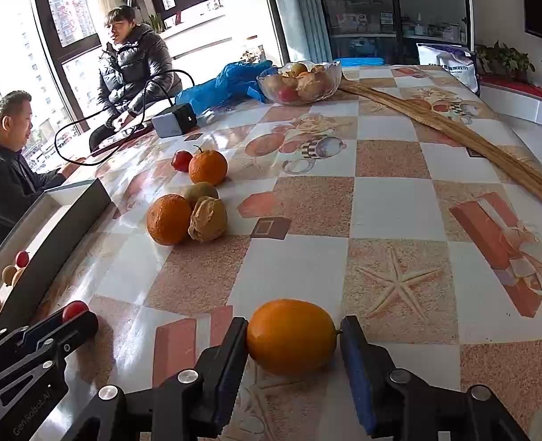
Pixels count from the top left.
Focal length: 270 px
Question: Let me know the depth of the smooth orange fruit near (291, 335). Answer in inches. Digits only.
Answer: 3.8

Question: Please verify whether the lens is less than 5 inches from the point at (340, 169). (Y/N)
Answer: N

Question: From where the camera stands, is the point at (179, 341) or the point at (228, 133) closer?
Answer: point at (179, 341)

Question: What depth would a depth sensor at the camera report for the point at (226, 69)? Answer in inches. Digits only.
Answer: 17.3

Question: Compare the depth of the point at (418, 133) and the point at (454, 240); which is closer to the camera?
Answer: point at (454, 240)

